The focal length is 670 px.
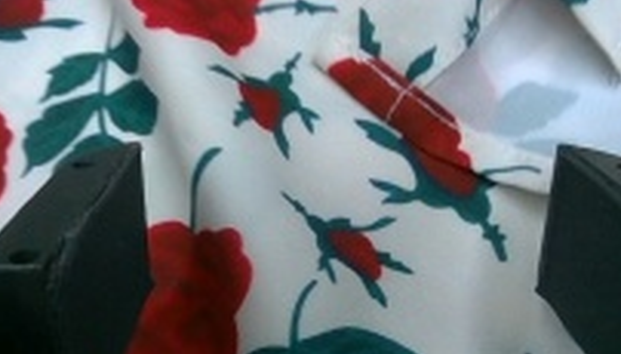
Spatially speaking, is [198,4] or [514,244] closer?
[514,244]

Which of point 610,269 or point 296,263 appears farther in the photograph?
point 296,263

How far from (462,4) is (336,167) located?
0.134ft

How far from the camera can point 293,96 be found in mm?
123

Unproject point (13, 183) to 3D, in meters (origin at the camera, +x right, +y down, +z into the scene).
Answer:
(-0.052, 0.001, 0.115)

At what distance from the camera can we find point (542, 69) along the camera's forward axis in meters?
0.122

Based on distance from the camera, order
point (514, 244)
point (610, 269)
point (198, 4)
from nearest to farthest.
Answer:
point (610, 269)
point (514, 244)
point (198, 4)

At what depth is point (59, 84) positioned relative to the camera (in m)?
0.124

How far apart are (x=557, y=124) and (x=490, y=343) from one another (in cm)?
4.1

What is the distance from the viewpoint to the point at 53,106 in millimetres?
122

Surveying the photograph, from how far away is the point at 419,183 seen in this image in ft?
0.370

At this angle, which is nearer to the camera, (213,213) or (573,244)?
(573,244)

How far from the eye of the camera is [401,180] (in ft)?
0.373

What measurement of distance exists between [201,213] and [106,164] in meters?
0.028

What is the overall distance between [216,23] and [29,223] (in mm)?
68

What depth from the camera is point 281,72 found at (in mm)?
125

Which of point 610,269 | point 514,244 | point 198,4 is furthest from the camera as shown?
point 198,4

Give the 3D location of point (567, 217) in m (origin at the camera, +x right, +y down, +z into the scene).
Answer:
(0.033, 0.005, 0.087)

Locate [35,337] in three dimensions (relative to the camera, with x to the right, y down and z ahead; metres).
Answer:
(-0.027, 0.016, 0.064)

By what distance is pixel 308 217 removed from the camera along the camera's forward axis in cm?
11.2

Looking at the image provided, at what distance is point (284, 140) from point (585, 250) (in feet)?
0.181

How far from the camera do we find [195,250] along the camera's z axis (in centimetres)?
10.8

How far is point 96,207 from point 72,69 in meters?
0.059
